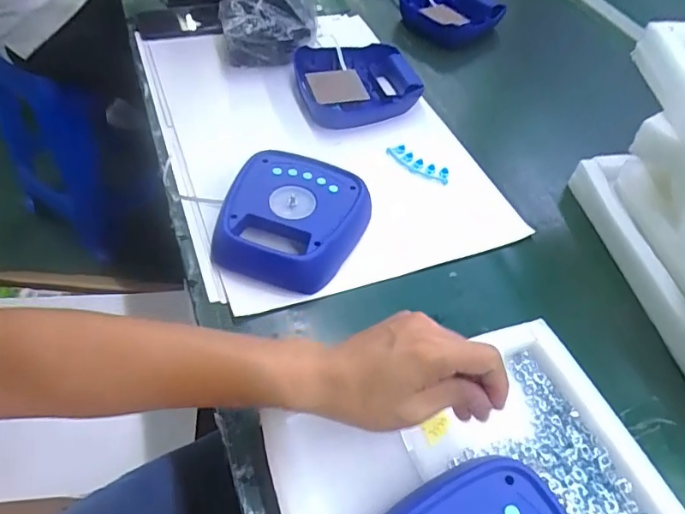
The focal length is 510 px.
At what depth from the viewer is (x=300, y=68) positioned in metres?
0.860

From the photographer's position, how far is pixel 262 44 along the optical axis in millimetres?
787

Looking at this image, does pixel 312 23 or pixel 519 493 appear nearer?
pixel 519 493

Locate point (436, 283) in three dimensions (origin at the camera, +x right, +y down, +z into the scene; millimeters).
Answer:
(105, 30, 572)

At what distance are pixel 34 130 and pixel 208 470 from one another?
0.983 meters

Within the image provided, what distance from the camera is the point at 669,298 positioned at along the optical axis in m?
0.568

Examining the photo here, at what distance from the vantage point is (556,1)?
1.105m

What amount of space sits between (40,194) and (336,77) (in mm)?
1062

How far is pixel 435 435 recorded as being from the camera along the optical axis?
1.483ft

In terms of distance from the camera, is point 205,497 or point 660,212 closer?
point 660,212

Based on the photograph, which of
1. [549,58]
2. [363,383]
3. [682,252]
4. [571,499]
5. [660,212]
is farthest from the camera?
[549,58]

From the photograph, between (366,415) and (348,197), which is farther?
(348,197)

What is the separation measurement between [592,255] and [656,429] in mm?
224

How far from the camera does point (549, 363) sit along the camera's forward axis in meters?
0.485

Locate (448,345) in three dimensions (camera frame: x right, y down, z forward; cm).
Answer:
(7.4, 6.2, 35.8)

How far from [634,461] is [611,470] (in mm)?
27

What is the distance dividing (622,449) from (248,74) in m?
0.778

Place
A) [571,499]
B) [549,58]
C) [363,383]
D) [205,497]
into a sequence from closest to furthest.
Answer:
[363,383], [571,499], [205,497], [549,58]

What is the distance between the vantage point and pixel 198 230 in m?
0.663

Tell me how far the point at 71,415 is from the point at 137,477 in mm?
249

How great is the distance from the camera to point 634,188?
66.2 cm

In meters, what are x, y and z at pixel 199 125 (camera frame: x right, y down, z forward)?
(-0.319, -0.294, 1.148)

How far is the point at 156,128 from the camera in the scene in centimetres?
69.0
